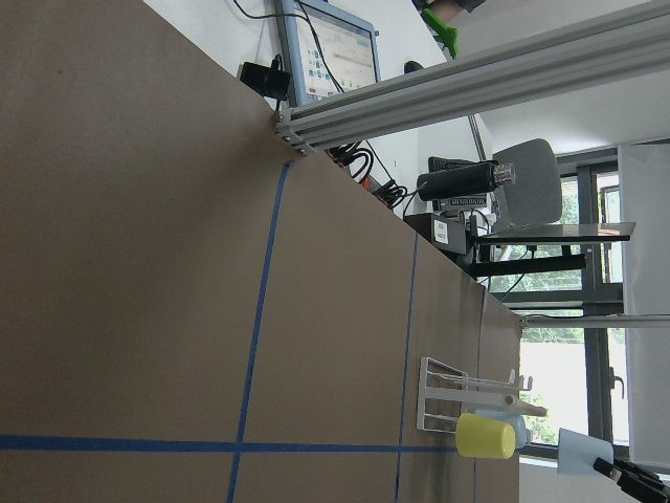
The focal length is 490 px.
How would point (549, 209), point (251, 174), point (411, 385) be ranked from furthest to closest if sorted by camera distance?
point (549, 209)
point (411, 385)
point (251, 174)

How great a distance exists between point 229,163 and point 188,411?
0.265m

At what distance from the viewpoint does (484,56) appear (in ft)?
1.542

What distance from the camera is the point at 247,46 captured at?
735 millimetres

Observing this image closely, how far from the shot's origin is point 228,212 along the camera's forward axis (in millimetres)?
541

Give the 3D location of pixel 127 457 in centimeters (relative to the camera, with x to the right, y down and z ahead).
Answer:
(-18.0, 17.5, 42.0)

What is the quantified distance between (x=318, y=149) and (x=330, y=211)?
102mm

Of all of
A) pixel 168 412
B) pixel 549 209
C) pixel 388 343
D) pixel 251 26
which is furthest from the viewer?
pixel 549 209

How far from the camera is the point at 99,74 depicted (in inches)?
16.70

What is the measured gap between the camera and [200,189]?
509 millimetres

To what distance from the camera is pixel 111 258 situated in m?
0.421

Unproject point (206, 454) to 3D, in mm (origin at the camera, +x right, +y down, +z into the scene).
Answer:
(-130, 201, 490)

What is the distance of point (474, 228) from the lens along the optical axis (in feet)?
4.655

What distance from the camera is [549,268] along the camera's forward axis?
1327mm

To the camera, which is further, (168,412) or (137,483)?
(168,412)

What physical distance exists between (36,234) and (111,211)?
6.7cm

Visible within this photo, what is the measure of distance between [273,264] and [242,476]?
0.240m

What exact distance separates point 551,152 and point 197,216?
2.023 m

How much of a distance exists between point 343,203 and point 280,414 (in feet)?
1.049

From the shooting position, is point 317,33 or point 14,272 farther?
point 317,33

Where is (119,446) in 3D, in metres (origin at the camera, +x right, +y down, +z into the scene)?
(-0.184, 0.164, 0.415)

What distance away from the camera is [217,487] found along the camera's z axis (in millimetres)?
498

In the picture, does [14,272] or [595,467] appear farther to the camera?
[595,467]
